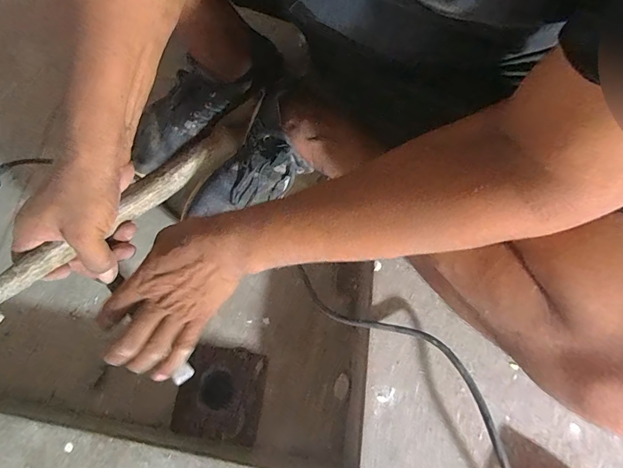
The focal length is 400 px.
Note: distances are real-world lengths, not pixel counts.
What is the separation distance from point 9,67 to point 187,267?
0.58 metres

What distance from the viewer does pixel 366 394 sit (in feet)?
1.40

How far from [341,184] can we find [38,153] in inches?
20.17

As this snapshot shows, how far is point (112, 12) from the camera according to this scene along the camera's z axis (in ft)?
0.88

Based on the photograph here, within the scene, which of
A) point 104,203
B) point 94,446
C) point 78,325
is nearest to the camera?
point 104,203

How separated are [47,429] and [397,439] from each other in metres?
0.35

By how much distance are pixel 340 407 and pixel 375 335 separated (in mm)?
119

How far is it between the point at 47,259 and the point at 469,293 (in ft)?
1.18

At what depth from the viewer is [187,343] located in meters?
0.37

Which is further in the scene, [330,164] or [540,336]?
[330,164]

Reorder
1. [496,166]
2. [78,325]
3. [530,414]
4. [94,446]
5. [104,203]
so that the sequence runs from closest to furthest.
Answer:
[496,166] → [104,203] → [94,446] → [530,414] → [78,325]

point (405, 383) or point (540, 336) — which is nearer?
point (540, 336)

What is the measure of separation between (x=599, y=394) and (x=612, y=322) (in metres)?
0.05

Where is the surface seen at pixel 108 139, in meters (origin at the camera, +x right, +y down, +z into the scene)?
(-0.164, -0.076, 0.295)

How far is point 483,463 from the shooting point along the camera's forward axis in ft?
1.38

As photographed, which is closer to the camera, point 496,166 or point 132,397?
point 496,166

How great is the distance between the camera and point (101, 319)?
35.5 centimetres

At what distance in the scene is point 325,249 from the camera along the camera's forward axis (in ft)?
1.07

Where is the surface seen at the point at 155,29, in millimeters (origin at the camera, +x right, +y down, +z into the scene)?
(-130, -171, 304)

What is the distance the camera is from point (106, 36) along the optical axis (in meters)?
0.27

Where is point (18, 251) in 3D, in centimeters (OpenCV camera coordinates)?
(-25.7, 1.6, 31.2)

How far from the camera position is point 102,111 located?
0.28 meters

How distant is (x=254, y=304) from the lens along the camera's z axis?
0.52m
